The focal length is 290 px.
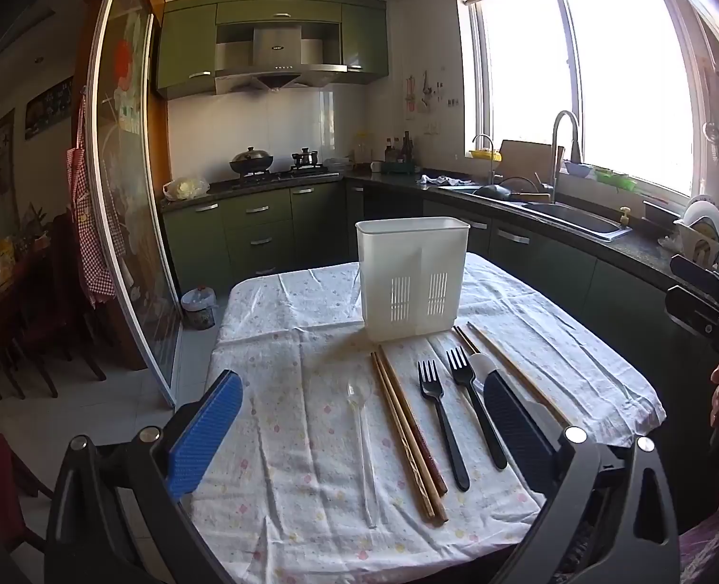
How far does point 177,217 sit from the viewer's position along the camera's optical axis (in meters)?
1.55

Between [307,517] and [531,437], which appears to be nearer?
[531,437]

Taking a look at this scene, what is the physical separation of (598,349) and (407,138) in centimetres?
197.8

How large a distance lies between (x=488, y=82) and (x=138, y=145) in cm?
208.4

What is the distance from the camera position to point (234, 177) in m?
2.08

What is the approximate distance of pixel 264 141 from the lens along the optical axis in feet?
6.78

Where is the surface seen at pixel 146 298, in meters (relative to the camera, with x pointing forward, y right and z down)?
(1.134, -1.022, 0.029)

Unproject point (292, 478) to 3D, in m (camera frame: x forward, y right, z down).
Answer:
(0.222, -0.061, 0.169)

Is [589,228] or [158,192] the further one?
[158,192]

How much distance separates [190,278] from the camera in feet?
5.77

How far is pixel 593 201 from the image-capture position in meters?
0.94

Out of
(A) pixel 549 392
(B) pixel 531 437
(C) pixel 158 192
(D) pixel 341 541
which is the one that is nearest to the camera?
(B) pixel 531 437

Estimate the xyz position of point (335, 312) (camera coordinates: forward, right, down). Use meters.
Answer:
(0.479, -0.039, 0.034)

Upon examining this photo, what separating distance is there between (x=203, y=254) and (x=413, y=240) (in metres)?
1.78

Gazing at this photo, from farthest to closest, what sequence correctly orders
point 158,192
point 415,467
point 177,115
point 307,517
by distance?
point 177,115, point 158,192, point 415,467, point 307,517

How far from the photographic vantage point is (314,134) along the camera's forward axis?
2.22 metres

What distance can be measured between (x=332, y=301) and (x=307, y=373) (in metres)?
0.19

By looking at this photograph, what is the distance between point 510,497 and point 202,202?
1950 millimetres

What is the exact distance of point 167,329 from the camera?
135.7 cm

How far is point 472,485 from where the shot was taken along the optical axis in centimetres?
20.5

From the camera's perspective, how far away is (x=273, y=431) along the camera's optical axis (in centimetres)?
27.2

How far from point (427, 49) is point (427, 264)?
204.8cm
